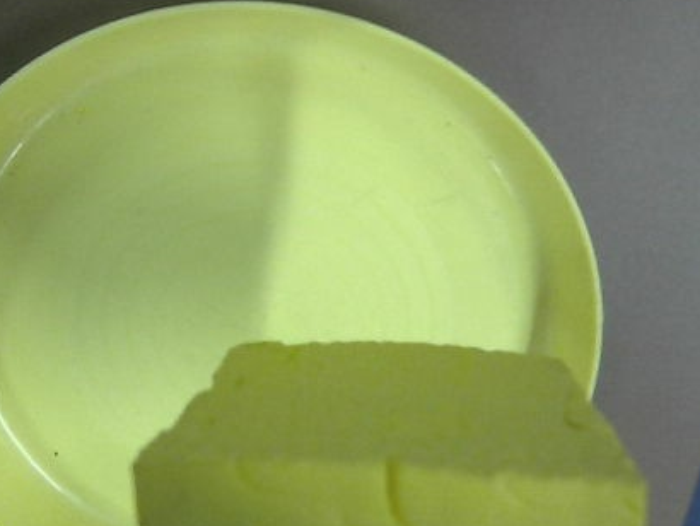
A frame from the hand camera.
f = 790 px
Camera distance of the spot at pixel (313, 4) in m? Digits only.
0.229
Camera distance of the pale yellow foam block at (395, 525) in m? Digits only.
0.093
Camera distance of the round yellow plastic plate at (239, 265) in m? Digits only.
0.255
Camera distance of the spot at pixel (23, 263) in m? Digits only.
0.250
